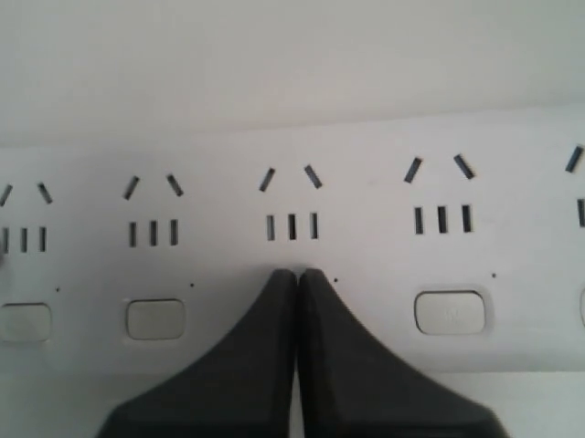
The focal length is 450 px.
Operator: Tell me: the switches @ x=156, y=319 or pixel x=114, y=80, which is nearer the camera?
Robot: The switches @ x=156, y=319.
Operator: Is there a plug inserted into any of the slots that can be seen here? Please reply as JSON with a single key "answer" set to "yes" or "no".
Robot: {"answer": "no"}
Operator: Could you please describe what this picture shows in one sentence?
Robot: The picture shows a long white panel with a row of power sockets and rounded buttons below them, with a dark, pointed gripper in front of it at the bottom.
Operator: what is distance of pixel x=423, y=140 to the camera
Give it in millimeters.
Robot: Roughly 120 mm.
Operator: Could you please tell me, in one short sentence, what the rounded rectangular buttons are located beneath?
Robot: The rounded rectangular buttons are beneath the groups of dark slots on the white panel.
